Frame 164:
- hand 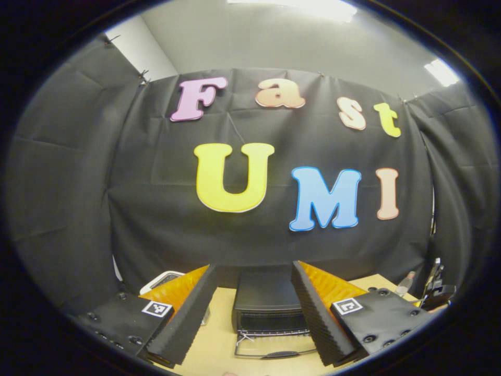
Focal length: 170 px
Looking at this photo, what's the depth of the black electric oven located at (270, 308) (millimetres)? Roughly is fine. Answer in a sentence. Seen from the camera, the black electric oven located at (270, 308) lies at a depth of 331 millimeters.
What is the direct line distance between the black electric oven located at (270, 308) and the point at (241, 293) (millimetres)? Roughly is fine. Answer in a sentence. The 3D distance between the black electric oven located at (270, 308) and the point at (241, 293) comes to 114 millimeters.
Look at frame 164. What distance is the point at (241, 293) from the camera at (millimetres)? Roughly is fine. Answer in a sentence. The photo places the point at (241, 293) at a depth of 413 millimeters.
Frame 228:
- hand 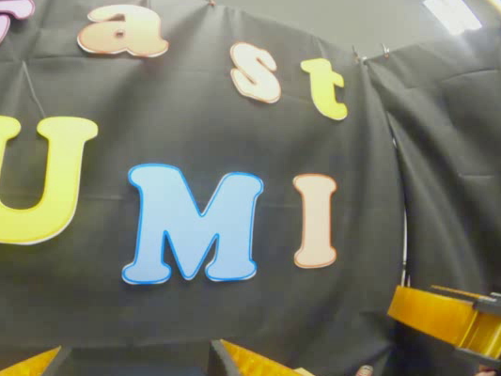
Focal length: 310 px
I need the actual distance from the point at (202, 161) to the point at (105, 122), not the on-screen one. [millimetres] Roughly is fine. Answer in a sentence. distance from the point at (202, 161) to the point at (105, 122) is roughly 265 millimeters
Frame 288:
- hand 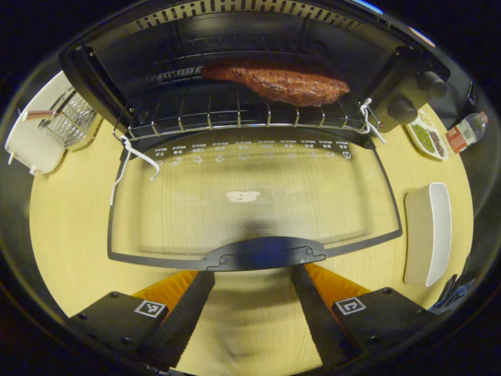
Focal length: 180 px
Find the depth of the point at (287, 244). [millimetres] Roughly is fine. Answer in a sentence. In this image, the depth of the point at (287, 244) is roughly 112 millimeters.
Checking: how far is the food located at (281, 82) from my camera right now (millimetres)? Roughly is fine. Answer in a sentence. Seen from the camera, the food located at (281, 82) lies at a depth of 108 millimeters.
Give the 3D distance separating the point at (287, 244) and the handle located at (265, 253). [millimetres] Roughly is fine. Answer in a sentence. Taking depth into account, the point at (287, 244) and the handle located at (265, 253) are 17 millimeters apart.
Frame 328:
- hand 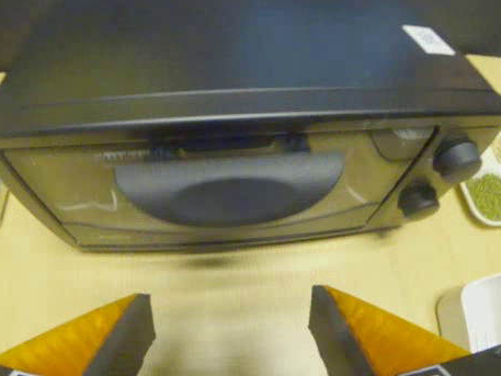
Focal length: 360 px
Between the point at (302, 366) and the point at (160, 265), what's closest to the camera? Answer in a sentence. Comparing the point at (302, 366) and the point at (160, 265), the smaller distance from the camera belongs to the point at (302, 366).
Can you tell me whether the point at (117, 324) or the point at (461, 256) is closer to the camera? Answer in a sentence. Out of the point at (117, 324) and the point at (461, 256), closest to the camera is the point at (117, 324).
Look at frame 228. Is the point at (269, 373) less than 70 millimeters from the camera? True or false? False
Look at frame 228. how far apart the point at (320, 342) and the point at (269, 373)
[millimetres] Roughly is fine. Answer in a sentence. The distance separating the point at (320, 342) and the point at (269, 373) is roughly 944 millimeters.
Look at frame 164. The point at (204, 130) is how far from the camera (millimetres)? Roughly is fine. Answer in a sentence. The camera sees the point at (204, 130) at a depth of 746 millimeters.
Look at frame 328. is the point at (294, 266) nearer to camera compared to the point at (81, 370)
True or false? False
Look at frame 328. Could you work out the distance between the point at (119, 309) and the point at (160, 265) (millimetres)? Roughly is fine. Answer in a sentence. The distance from the point at (119, 309) to the point at (160, 265) is 142 millimeters.
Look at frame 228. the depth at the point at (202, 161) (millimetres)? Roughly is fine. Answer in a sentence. Seen from the camera, the point at (202, 161) lies at a depth of 757 millimeters.
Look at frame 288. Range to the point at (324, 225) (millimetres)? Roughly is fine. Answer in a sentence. Measured from the camera, the point at (324, 225) is 154 millimeters away.
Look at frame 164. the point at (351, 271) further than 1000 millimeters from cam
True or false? False
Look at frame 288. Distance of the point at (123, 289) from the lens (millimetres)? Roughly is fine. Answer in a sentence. The point at (123, 289) appears at a camera distance of 123 millimeters.
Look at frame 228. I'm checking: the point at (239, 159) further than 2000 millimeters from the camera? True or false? False
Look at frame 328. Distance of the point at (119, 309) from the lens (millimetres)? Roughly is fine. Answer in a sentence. The camera sees the point at (119, 309) at a depth of 134 millimeters.
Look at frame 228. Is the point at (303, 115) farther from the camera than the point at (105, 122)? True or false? True
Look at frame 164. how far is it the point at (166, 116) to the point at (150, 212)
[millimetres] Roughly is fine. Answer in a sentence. From the point at (166, 116) to the point at (150, 212) it is 576 millimeters.
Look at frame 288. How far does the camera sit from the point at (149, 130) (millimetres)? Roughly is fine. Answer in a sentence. Relative to the camera, the point at (149, 130) sits at a depth of 134 millimeters.
